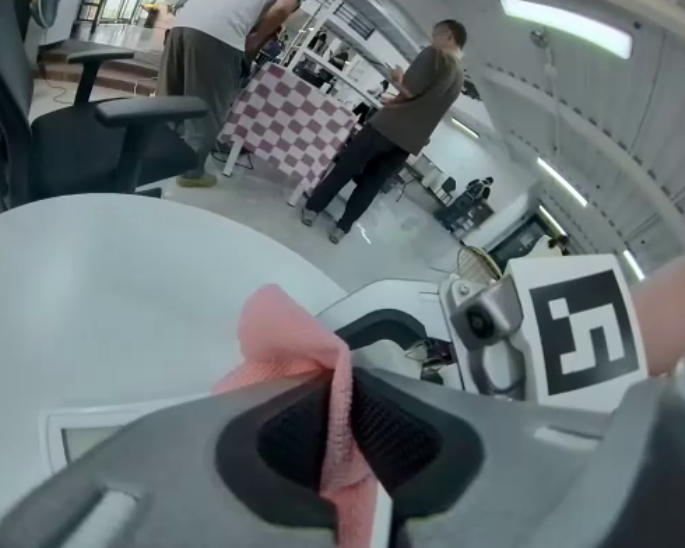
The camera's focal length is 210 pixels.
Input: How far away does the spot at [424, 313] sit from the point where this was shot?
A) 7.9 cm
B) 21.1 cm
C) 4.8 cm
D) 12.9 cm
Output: D)
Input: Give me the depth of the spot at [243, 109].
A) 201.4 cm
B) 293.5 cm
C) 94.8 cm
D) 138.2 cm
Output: C)
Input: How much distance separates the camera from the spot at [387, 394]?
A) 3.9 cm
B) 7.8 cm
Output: B)
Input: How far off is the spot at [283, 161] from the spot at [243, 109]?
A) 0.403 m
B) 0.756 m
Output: A)
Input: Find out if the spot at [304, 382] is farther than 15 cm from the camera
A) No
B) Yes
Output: A)
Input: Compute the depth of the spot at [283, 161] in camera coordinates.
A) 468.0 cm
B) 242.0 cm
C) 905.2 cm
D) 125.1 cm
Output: D)
